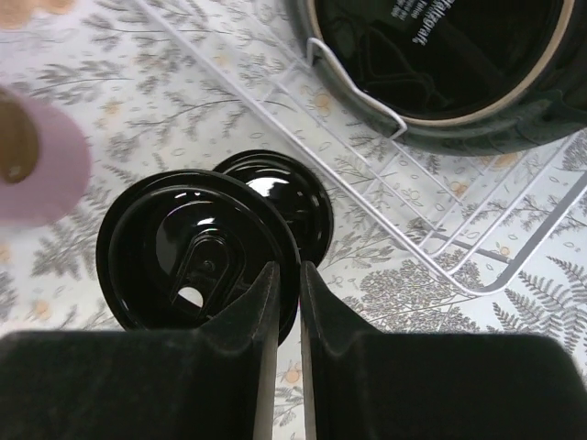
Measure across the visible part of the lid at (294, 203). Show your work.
Actual size ≈ 7.3 cm
Edge pixels: (244, 152), (330, 239)
Apparent size = √((330 - 244)² + (239 - 152)²) = 122 px
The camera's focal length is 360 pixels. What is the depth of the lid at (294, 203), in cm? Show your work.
Depth = focal length × actual size / apparent size = 360 × 7.3 / 122 = 21.5 cm
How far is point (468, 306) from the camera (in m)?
0.314
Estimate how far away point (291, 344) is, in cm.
30.9
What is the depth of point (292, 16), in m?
0.247
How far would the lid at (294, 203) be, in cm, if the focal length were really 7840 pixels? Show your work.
Depth = focal length × actual size / apparent size = 7840 × 7.3 / 122 = 469.1 cm
